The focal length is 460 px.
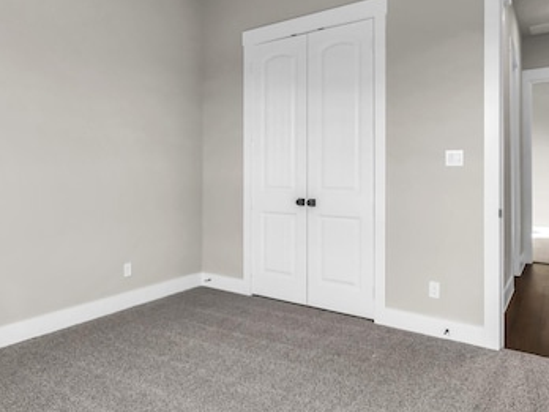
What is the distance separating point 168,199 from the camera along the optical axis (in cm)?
425

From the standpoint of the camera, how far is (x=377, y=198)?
357cm

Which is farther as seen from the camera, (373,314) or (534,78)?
(534,78)

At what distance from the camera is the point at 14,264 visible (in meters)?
3.05

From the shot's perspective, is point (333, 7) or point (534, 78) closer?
point (333, 7)

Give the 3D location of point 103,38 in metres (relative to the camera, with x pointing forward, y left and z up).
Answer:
(3.55, 1.38, 1.35)

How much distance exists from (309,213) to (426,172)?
1.05 metres

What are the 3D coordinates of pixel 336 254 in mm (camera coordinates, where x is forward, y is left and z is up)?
(3842, -499, -393)

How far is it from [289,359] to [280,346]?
22 centimetres

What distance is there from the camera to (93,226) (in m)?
3.58

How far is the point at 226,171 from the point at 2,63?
7.04ft

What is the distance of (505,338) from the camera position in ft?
11.2

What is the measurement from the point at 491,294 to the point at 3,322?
3.23 m

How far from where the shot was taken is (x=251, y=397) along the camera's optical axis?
2.41 meters

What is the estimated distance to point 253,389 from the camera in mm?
2495

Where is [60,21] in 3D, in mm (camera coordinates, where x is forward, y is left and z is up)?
(3233, 1585, 1366)

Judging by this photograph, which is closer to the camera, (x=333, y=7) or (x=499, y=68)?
(x=499, y=68)

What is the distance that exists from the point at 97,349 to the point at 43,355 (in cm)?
32

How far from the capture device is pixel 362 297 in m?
3.72

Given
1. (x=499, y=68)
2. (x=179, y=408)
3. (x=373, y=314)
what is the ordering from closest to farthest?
(x=179, y=408) < (x=499, y=68) < (x=373, y=314)

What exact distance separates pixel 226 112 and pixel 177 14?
40.8 inches

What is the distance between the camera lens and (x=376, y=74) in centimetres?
352

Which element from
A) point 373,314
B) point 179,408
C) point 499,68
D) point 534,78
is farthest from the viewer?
point 534,78
